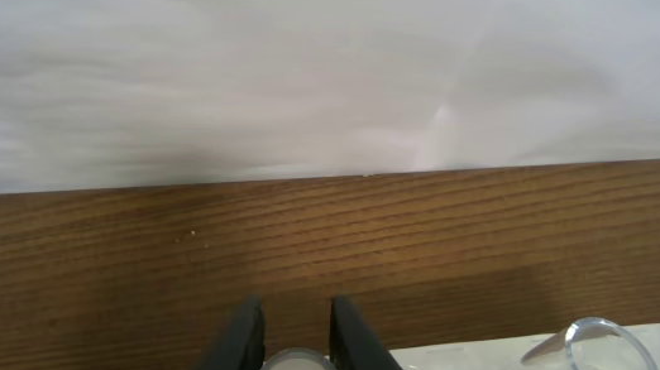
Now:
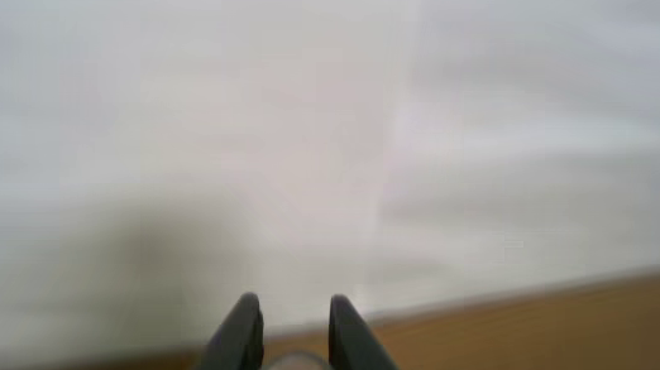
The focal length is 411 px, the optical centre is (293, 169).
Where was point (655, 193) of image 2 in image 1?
out of view
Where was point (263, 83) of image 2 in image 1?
out of view
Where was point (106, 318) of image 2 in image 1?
out of view
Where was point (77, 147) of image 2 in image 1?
out of view
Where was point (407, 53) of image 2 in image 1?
out of view
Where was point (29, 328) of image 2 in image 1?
out of view
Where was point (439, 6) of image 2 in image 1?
out of view
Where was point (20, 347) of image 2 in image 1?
out of view
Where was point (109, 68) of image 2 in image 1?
out of view
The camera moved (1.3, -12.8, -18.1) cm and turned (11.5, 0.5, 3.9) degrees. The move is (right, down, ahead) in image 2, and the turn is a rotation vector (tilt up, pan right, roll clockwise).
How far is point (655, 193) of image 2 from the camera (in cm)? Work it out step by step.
Match in image 1: out of view, so can't triangulate
Depth ≈ 43.4 cm
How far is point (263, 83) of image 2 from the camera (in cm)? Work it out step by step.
Match in image 1: out of view, so can't triangulate
Depth ≈ 27.2 cm
